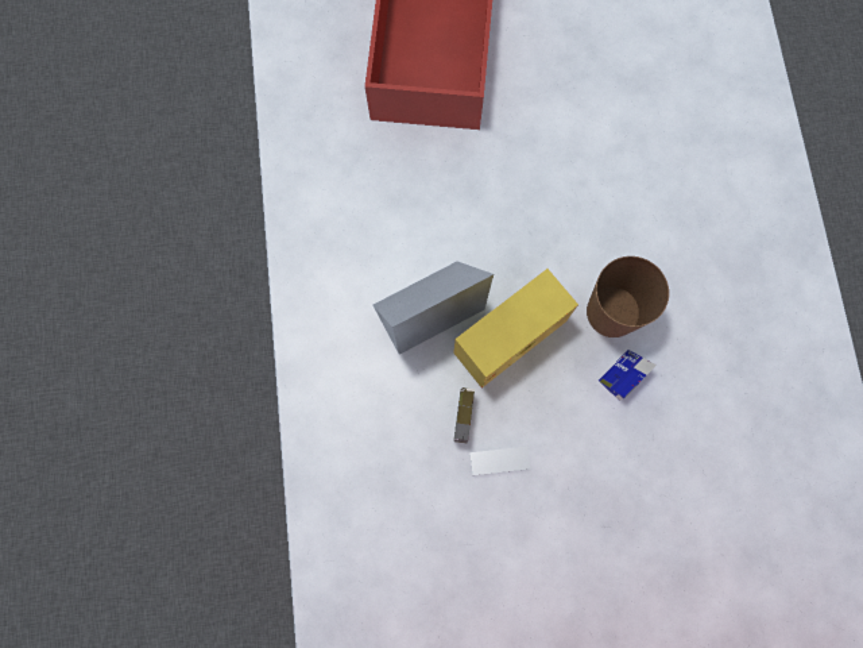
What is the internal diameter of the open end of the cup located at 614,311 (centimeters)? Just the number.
8.6
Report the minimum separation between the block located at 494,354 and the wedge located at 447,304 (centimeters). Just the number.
2.1
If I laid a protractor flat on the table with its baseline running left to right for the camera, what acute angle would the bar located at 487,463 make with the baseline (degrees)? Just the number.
6
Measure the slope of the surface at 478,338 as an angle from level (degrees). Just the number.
0
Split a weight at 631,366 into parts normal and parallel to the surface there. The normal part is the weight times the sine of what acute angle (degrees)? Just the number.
48
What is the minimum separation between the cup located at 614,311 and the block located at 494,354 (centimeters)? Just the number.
2.1
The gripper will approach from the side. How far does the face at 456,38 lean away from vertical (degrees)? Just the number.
90
